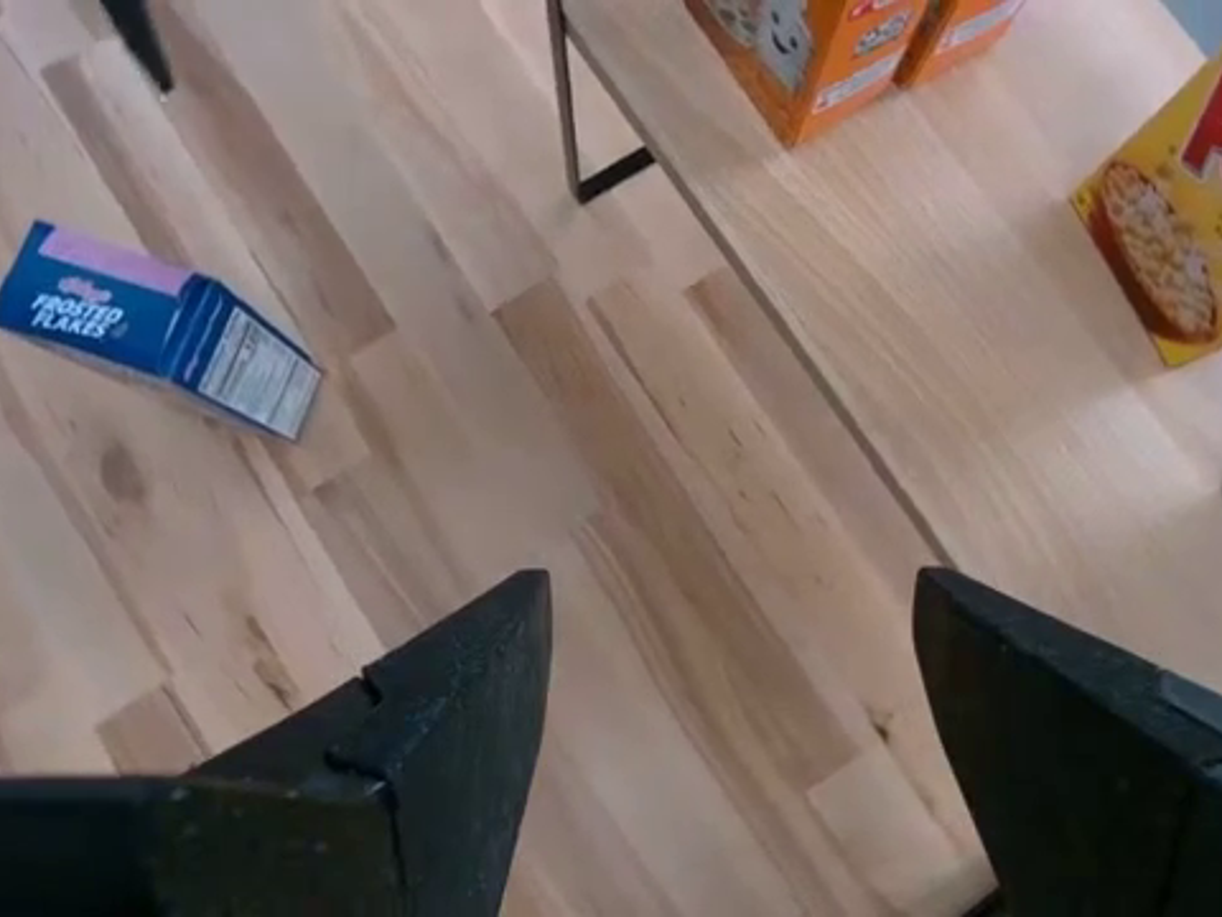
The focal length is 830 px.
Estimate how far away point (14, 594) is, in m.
0.40
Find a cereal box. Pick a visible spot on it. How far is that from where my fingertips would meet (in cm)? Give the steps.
Where the fingertips would meet: pixel (744, 600), depth ≈ 10.9 cm
Cereal box: pixel (131, 314), depth ≈ 29.5 cm
Ahead = object depth − fingertip depth = 29.5 − 10.9 = 18.6 cm
Right of the fingertips ≈ -20.3 cm
Down from the fingertips ≈ -7.1 cm
Straight-line distance = √(ahead² + right² + down²) = √(18.6² + (-20.3)² + (-7.1)²) = 28.4 cm
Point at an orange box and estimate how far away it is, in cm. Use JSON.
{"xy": [810, 49], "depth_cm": 24.5}
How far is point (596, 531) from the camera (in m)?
0.41
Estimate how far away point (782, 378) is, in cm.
43.4
